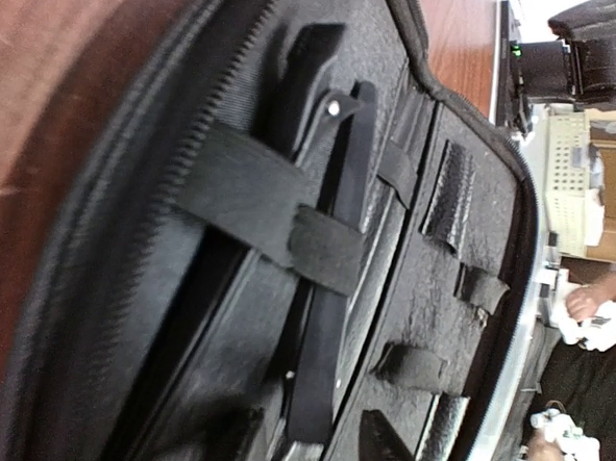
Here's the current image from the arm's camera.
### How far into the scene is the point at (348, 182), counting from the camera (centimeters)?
About 10.3 centimeters from the camera.

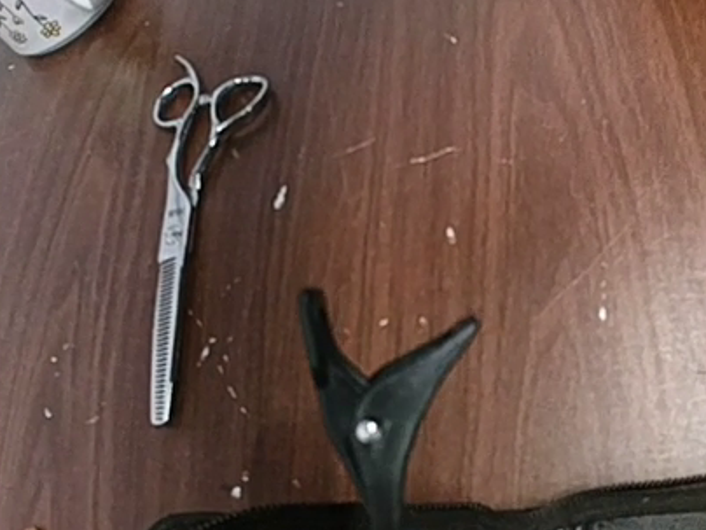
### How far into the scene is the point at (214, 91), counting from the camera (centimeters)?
About 24.7 centimeters from the camera.

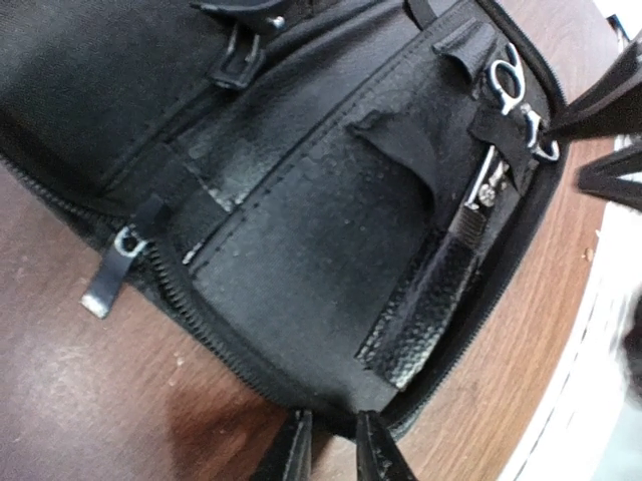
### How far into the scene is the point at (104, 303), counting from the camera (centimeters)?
About 7.8 centimeters from the camera.

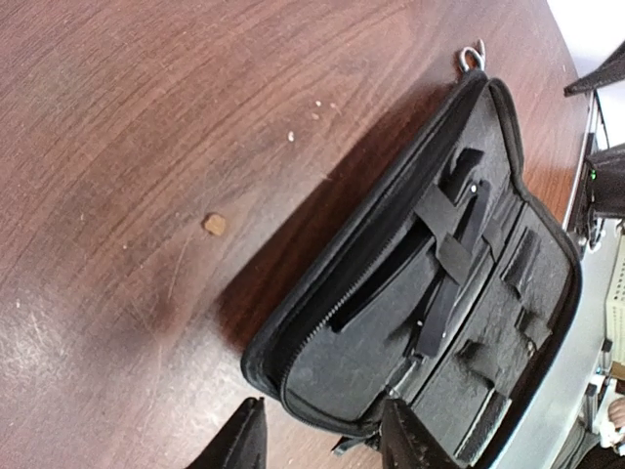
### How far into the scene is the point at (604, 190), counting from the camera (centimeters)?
About 31.2 centimeters from the camera.

